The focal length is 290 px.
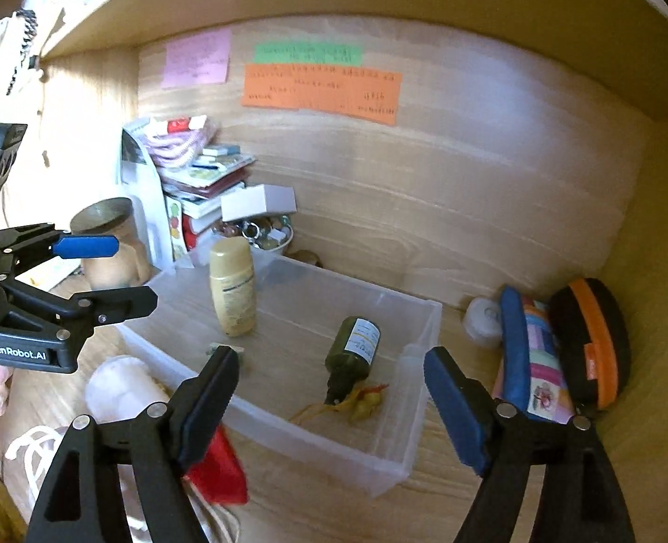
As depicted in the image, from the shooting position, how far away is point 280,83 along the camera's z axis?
308 millimetres

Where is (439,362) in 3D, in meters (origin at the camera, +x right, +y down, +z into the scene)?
(0.038, 0.033, 0.096)

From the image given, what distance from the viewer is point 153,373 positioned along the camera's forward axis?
0.756 ft

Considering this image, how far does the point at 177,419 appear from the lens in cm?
6.3

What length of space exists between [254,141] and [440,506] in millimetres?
464

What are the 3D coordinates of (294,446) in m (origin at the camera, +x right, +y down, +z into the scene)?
(-0.027, 0.119, 0.172)

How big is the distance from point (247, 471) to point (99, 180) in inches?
16.82

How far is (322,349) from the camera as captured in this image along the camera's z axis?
29.5 cm

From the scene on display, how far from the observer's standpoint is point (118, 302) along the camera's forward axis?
12.2cm

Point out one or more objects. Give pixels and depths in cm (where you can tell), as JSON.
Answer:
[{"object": "black-orange case", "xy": [591, 340]}, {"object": "blue pouch", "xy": [521, 355], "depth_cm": 23.2}, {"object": "clear plastic bin", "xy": [395, 466]}, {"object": "dark green bottle", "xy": [352, 351], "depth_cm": 24.0}, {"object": "tan bottle", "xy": [233, 285], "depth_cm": 25.3}, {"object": "yellow tangled ornament", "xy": [364, 399], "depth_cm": 23.1}]

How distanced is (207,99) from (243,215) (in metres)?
0.205

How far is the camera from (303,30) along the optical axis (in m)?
0.260

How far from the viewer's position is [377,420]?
23.2 centimetres

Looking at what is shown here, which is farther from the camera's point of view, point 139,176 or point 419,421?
point 139,176

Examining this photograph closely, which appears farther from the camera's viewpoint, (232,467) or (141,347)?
(141,347)

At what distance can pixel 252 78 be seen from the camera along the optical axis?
31.5 cm

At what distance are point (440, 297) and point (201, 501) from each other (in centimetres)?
36.3

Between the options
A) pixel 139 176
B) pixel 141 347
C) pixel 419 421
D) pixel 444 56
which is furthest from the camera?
pixel 139 176
